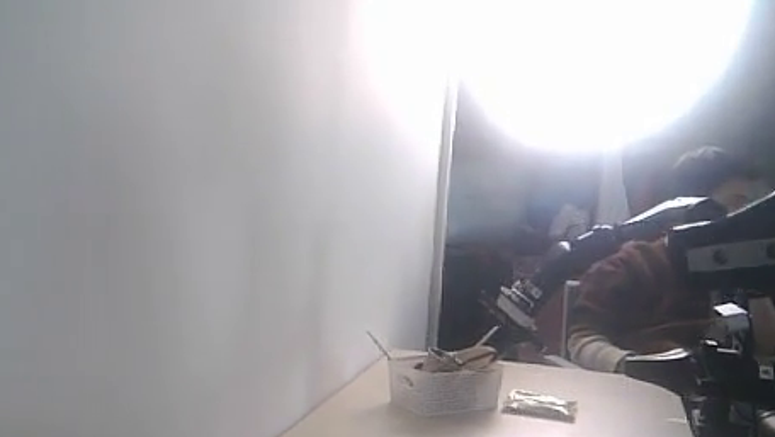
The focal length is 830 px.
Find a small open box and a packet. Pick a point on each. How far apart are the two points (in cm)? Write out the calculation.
Small open box: pixel (444, 385), depth ≈ 134.8 cm
Packet: pixel (539, 407), depth ≈ 140.5 cm
Difference in the image plane ≈ 17.3 cm
Depth difference = 140.5 - 134.8 = 5.7 cm
Distance = sqrt(difference in the image plane^2 + depth difference^2) = sqrt(17.3^2 + 5.7^2) = 18.2 cm
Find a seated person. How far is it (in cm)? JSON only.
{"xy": [650, 293], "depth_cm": 181.9}
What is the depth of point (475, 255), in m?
2.369
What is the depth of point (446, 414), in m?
1.364
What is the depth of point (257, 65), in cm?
103.3
